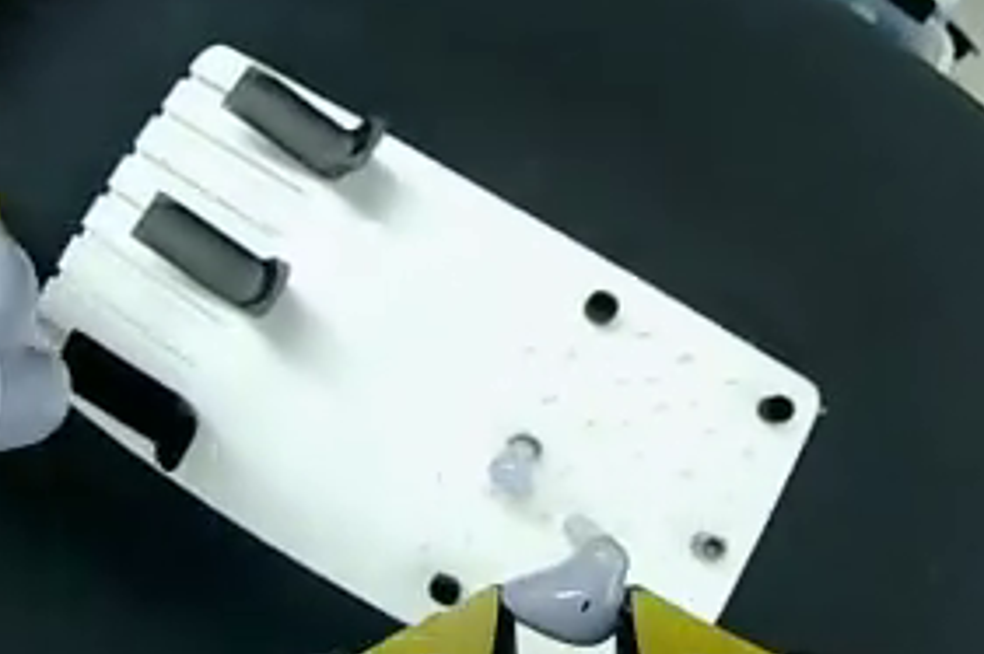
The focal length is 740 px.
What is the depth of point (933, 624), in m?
0.291
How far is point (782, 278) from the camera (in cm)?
30.8
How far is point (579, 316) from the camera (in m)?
0.281
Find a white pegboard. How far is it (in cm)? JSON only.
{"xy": [432, 337], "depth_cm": 27.1}
